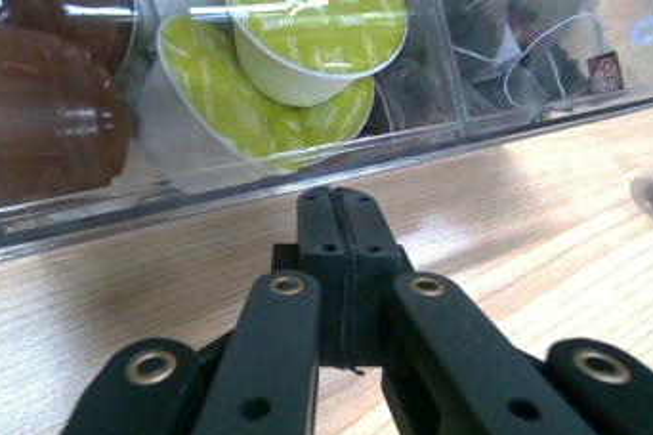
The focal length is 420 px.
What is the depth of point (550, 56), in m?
0.179
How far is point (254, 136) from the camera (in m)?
0.105
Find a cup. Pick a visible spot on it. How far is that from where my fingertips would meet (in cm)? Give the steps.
Where the fingertips would meet: at (342, 236), depth ≈ 11.2 cm
Cup: at (310, 46), depth ≈ 10.7 cm
Forward = object depth - fingertip depth = 10.7 - 11.2 = -0.5 cm
Right of the fingertips ≈ -0.9 cm
Down from the fingertips ≈ -4.9 cm
Straight-line distance = sqrt(forward^2 + right^2 + down^2) = sqrt((-0.5)^2 + (-0.9)^2 + (-4.9)^2) = 5.0 cm
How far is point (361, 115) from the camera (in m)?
0.131
